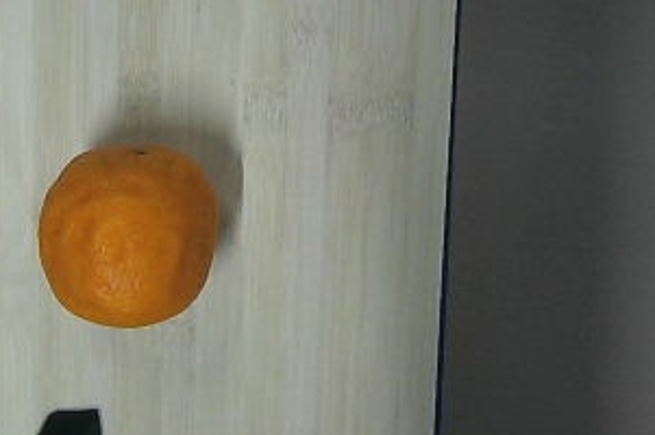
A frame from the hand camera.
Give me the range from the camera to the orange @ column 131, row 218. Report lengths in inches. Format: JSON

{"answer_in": 15.8}

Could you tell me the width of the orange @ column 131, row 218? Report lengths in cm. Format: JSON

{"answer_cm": 7.2}

